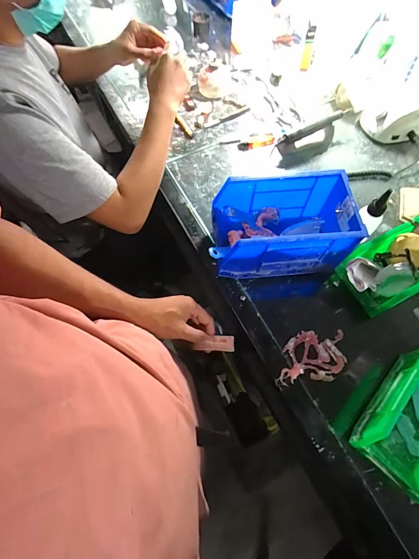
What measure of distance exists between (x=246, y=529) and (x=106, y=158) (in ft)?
3.884

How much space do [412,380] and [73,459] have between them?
1.355ft

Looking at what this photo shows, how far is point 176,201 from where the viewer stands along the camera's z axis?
2.050ft

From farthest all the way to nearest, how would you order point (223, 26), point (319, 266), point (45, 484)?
point (223, 26) → point (319, 266) → point (45, 484)

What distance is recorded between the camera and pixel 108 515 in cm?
17.9

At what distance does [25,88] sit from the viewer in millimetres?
491

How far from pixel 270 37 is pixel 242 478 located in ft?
4.568

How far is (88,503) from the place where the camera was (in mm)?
170

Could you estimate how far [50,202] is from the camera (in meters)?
0.523

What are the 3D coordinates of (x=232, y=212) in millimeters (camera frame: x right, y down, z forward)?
(40, -120, 545)

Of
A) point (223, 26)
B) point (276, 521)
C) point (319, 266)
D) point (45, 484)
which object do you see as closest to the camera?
point (45, 484)

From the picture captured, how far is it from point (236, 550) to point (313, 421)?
2.714 ft

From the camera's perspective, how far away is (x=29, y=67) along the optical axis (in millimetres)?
504

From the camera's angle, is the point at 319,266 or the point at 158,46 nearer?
the point at 319,266

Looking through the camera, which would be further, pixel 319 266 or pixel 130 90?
pixel 130 90

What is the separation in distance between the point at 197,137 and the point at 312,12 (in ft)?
2.004

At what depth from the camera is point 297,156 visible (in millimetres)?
687

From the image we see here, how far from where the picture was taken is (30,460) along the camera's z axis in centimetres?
14.7

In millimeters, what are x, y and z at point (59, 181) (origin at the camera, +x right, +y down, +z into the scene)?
(-238, -156, 491)

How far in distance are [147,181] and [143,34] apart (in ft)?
1.105

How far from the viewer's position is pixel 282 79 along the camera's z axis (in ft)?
2.536

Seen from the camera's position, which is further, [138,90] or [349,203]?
[138,90]

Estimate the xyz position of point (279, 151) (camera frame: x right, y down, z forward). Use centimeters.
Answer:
(15.1, -27.6, 65.8)
